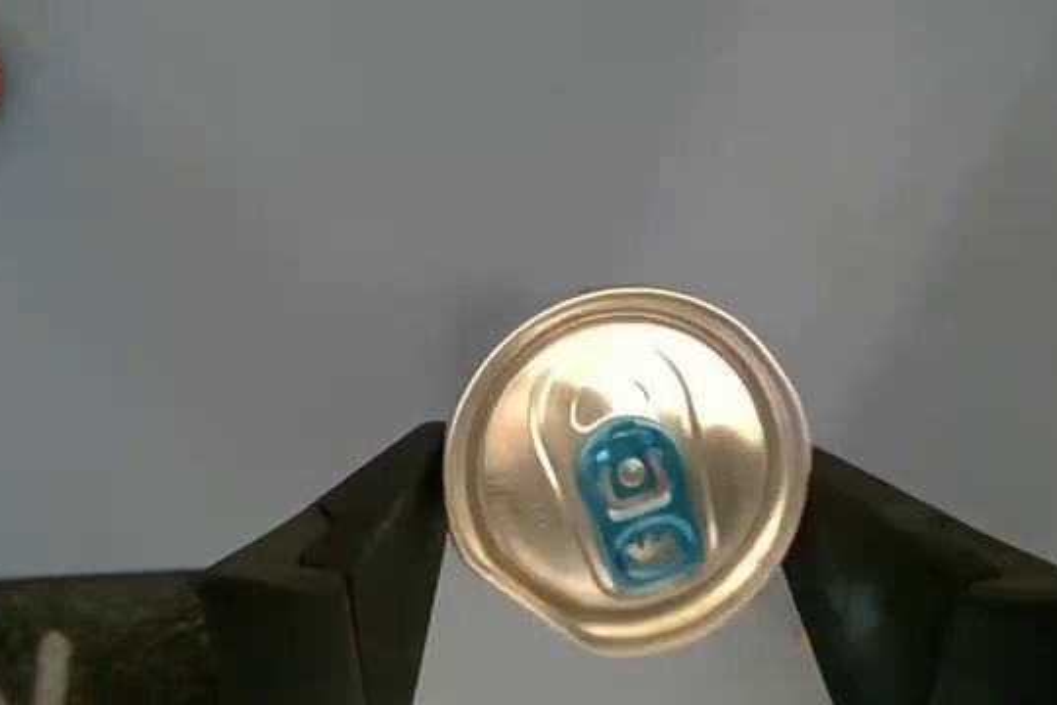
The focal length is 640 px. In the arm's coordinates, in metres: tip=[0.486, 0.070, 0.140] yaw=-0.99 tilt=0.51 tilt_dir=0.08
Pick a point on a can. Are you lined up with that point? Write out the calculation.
Can: pixel (625, 461)
Where the gripper would land: (617, 463)
Gap right in the picture ~ -0.005 m
Gap up in the picture ~ 0.001 m
Picture right, in the arm's axes = (cos(yaw), sin(yaw)) = (cos(-0.99), sin(-0.99)) = (0.549, -0.836)
Picture up, in the arm's axes = (-sin(yaw), cos(yaw)) = (0.836, 0.549)
Move = gap right * picture right + gap up * picture up = -0.005 * (0.549, -0.836) + 0.001 * (0.836, 0.549) = (-0.002, 0.005) m
New position = tip + move = (0.486, 0.070) + (-0.002, 0.005) = (0.484, 0.075) m
Distance to move = sqrt((-0.002)**2 + 0.005**2) = 0.005 m
Lined up (within 0.02 m)? 0.005 < 0.02, so yes
